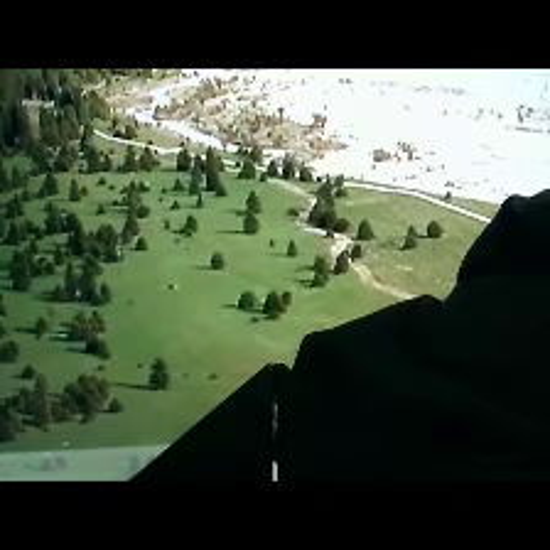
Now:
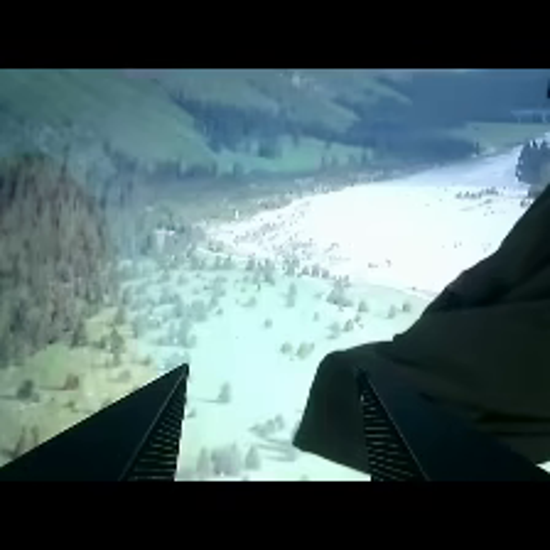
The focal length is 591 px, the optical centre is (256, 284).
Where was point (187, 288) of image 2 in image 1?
[87, 205]
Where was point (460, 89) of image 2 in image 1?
out of view
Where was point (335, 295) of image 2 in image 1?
[321, 212]
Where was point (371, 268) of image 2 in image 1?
[380, 163]
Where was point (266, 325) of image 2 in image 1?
[214, 266]
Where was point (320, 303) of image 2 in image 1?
[297, 226]
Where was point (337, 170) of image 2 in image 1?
out of view
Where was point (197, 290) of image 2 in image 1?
[103, 208]
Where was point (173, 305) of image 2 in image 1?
[68, 235]
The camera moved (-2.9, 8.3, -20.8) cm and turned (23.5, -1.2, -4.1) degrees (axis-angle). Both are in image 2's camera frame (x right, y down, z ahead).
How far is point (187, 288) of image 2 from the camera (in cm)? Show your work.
In image 1: (87, 205)
Lens distortion: small
Corrected for the turn = (87, 205) rotated by (-23.5, 1.2, 4.1) degrees = (94, 440)
Parallax in y = 440 - 288 = 152 px
Pixels from centre = 440 - 284 = 156 px
Depth = (focal length * move down - pixels from centre * move ahead) / parallax = (591 * 8.3 - 156 * (-20.8)) / 152 = (4905.3 - (-3244.8)) / 152 = 8150.1 / 152 = 53.6 cm
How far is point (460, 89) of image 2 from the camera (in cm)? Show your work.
In image 1: out of view, so can't triangulate
Depth by eye: about 56.1 cm
